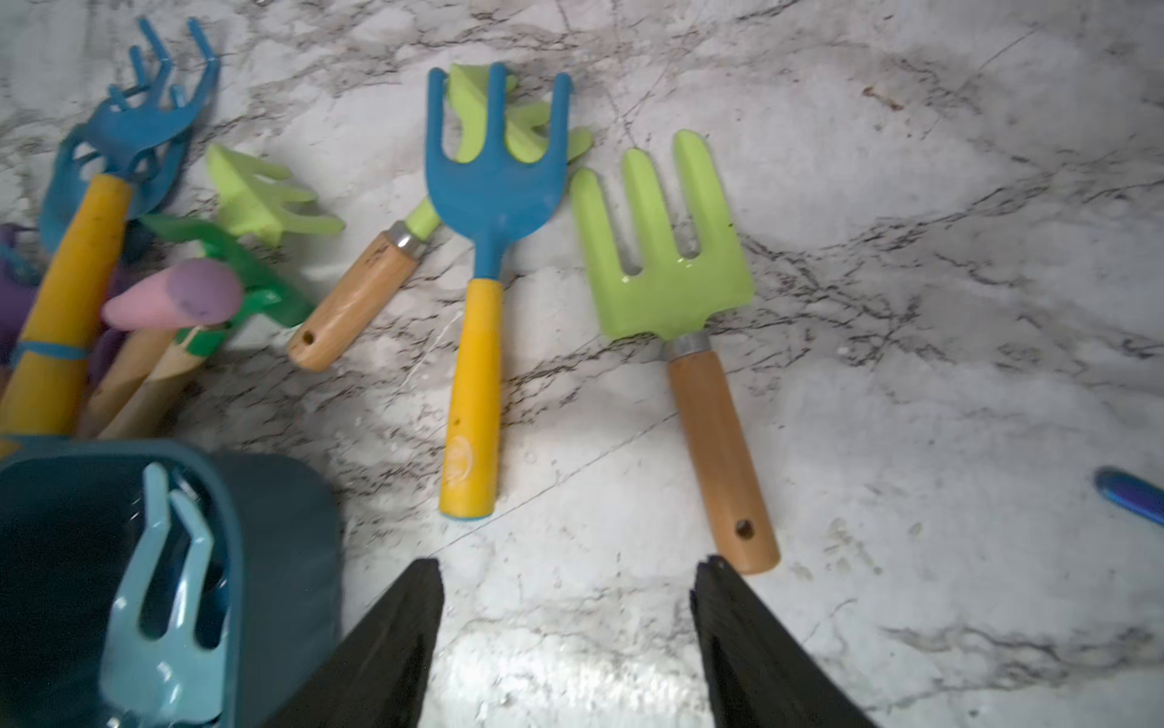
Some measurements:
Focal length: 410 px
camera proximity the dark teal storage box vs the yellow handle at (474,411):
yellow handle
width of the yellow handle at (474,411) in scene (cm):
2
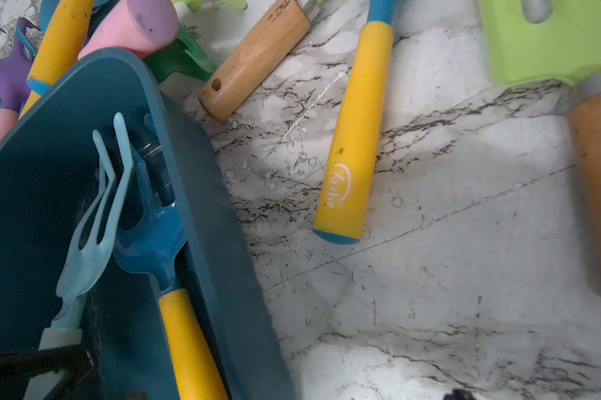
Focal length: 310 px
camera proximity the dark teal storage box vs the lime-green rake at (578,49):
lime-green rake
